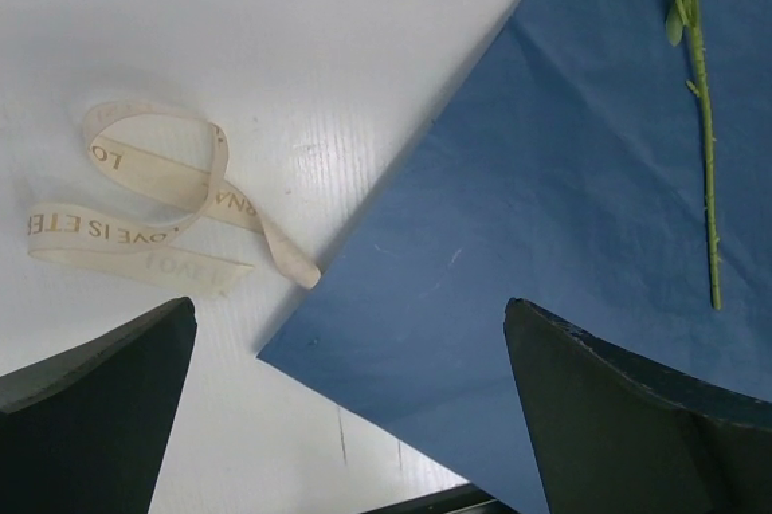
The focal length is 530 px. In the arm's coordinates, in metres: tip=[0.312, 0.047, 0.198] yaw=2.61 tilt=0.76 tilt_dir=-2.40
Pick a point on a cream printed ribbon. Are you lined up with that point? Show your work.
Cream printed ribbon: pixel (69, 234)
Where the gripper would land if it went straight down: (274, 233)
Offset right in the image ~ -0.106 m
Offset up in the image ~ 0.006 m
Image right, in the arm's axes = (cos(yaw), sin(yaw)) = (cos(2.61), sin(2.61)) = (-0.862, 0.507)
Image up, in the arm's axes = (-sin(yaw), cos(yaw)) = (-0.507, -0.862)
Move = offset right * image right + offset up * image up = -0.106 * (-0.862, 0.507) + 0.006 * (-0.507, -0.862) = (0.088, -0.059) m
Goal = tip + move = (0.312, 0.047) + (0.088, -0.059) = (0.400, -0.012) m
Distance to move = sqrt(0.088**2 + (-0.059)**2) = 0.106 m
Lined up (within 0.02 m)? 0.106 >= 0.02, so no
